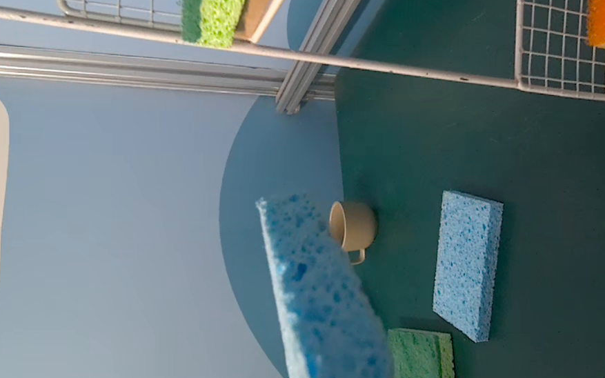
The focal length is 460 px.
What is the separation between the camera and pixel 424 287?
517 mm

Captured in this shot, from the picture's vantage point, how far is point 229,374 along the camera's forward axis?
0.72 meters

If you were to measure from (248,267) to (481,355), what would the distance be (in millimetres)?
432

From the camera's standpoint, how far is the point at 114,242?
72.8cm

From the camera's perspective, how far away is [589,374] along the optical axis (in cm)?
30.4

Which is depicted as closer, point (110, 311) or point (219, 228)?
point (110, 311)

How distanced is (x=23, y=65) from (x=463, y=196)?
0.68 metres

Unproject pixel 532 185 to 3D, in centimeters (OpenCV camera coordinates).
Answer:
(18.6, -0.2, 36.2)

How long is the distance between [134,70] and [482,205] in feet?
1.95

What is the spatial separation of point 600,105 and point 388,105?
0.33m

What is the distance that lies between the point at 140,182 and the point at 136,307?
18.2cm

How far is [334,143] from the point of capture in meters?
0.85

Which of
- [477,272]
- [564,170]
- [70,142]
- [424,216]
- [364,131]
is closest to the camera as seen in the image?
[564,170]

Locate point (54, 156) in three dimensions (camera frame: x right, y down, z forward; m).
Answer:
(-0.374, -0.043, 0.737)

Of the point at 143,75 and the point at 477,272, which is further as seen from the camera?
the point at 143,75

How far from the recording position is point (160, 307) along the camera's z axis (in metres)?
0.72

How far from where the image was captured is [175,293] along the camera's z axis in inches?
28.79

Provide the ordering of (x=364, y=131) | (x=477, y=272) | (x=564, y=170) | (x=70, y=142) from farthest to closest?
(x=70, y=142) > (x=364, y=131) > (x=477, y=272) > (x=564, y=170)

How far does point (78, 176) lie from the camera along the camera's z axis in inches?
29.06

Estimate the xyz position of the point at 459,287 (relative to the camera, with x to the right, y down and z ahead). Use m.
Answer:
(0.151, 0.088, 0.430)

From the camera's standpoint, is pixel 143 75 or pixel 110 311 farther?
pixel 143 75

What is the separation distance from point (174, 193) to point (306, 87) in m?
0.27

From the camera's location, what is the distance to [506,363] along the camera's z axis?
383 millimetres
